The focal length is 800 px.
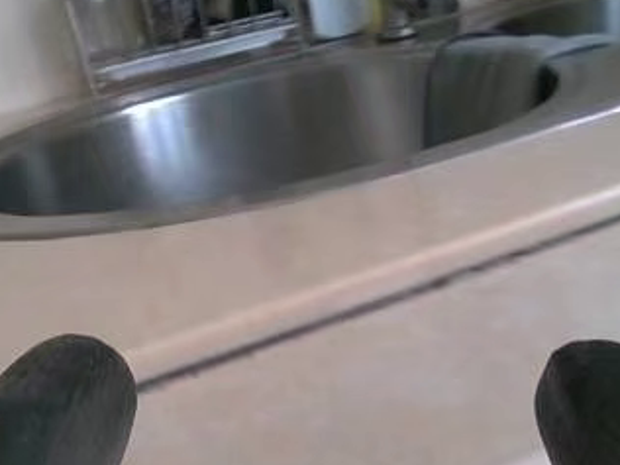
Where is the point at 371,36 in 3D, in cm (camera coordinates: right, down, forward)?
(5.6, -17.9, 74.7)

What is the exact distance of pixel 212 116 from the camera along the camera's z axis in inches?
26.72

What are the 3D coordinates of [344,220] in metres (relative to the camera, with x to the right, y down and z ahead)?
(0.011, -0.004, 0.267)

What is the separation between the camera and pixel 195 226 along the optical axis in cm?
29.4

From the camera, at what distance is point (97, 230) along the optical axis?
313mm

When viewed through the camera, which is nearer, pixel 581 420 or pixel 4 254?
pixel 581 420

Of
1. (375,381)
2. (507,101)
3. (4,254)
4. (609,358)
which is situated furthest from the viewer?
(507,101)

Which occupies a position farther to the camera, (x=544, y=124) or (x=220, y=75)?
(x=220, y=75)

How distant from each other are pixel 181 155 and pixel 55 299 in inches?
16.77

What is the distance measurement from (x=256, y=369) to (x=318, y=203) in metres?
0.10

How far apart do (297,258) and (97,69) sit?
18.89 inches

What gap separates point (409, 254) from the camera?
9.03 inches

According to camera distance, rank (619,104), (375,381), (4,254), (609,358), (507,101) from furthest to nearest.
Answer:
(507,101) → (619,104) → (4,254) → (375,381) → (609,358)

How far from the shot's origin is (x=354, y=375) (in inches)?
8.83

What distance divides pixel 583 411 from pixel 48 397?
5.9cm

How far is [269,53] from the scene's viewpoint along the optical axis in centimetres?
72.4

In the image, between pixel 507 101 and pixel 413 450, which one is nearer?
pixel 413 450

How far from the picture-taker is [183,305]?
224 millimetres

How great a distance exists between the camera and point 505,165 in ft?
0.97

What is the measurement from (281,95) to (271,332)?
19.64 inches

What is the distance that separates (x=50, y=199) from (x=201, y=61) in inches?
8.21

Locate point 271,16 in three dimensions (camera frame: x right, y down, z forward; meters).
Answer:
(-0.034, -0.191, 0.720)

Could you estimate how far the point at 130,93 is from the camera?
0.68 metres
